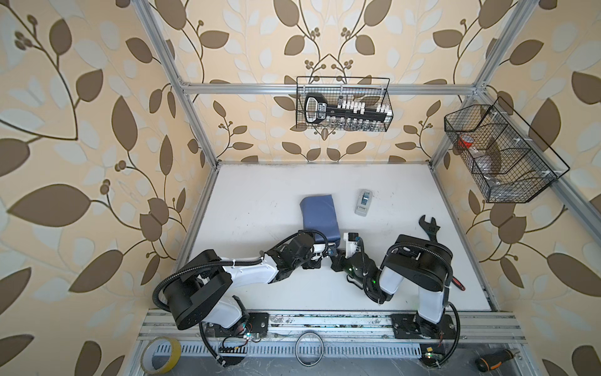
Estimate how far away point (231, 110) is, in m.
1.030
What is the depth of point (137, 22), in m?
0.745
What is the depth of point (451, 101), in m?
0.987
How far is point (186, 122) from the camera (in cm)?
102.4
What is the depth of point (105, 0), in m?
0.654
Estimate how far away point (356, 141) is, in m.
1.166
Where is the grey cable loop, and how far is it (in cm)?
(321, 356), 70.2 cm
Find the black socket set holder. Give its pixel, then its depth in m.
(317, 110), 0.858 m
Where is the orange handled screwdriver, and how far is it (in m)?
(486, 363), 0.665 m
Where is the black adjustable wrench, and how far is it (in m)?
(431, 229), 0.967 m
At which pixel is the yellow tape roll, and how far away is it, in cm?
(176, 355), 71.4 cm
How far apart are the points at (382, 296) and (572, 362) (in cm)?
49.3
